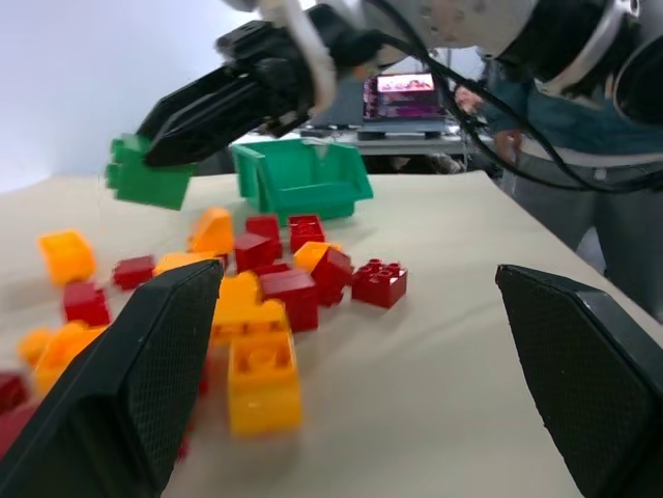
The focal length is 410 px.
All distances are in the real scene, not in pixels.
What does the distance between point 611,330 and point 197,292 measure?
0.077 m

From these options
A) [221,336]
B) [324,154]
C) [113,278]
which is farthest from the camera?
[324,154]

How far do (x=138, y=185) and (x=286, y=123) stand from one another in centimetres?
9.3

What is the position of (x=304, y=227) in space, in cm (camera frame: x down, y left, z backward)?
(-2.3, 2.6, -39.7)

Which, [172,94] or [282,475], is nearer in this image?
[282,475]

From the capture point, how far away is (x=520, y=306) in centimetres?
9.1

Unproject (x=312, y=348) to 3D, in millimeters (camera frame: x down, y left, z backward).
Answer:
(58, 11, -246)

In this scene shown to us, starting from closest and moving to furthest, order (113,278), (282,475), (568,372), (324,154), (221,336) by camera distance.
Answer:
(568,372) < (282,475) < (221,336) < (113,278) < (324,154)

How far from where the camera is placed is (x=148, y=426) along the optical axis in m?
0.063

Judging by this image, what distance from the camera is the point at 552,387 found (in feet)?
0.260

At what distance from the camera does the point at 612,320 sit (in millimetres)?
69

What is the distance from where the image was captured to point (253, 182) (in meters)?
0.519

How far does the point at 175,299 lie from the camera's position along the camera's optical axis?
7.4cm

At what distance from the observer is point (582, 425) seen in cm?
7.0

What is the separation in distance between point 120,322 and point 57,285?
32.8 cm

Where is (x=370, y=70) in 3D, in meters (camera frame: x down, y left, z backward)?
(-0.116, -0.025, -0.260)

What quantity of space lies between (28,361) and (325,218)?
32.2cm

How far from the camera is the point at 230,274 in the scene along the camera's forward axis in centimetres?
33.6

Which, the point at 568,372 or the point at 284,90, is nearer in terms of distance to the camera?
the point at 568,372

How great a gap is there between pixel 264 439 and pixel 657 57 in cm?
30.5

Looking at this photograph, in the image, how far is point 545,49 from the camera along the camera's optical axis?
0.827 feet

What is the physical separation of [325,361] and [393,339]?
0.047m
